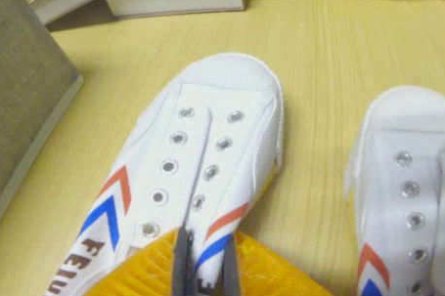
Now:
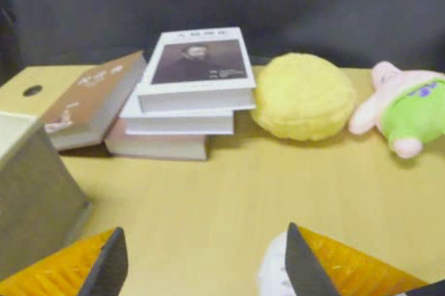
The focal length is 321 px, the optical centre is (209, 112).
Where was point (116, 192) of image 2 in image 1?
[119, 59]
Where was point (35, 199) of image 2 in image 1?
out of view
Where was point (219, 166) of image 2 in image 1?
[263, 16]
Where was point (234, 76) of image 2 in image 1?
out of view
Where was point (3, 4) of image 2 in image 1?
out of view
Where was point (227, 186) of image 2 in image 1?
[277, 37]
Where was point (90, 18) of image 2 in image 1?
out of view
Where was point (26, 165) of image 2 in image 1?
out of view
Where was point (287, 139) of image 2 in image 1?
out of view
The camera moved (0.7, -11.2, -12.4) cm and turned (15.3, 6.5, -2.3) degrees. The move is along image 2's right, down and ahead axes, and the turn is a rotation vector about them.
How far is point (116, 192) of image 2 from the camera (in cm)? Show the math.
Same point in image 1: (119, 59)
Lens distortion: too large to triangulate
Estimated depth ≈ 41.9 cm
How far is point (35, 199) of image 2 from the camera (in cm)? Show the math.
Same point in image 1: out of view, so can't triangulate
Estimated depth ≈ 30.2 cm
